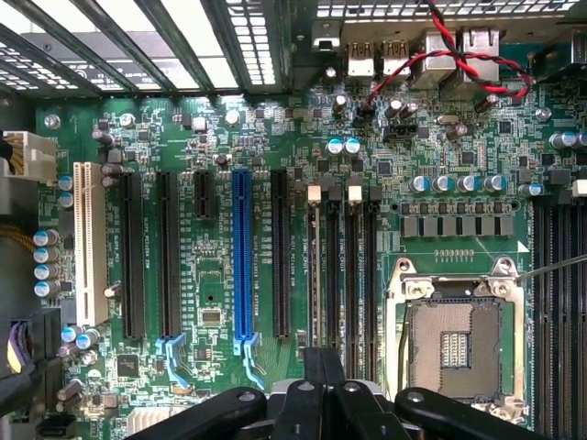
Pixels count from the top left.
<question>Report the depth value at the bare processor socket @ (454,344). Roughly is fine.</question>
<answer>~199 mm</answer>
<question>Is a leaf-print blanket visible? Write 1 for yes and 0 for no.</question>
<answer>0</answer>
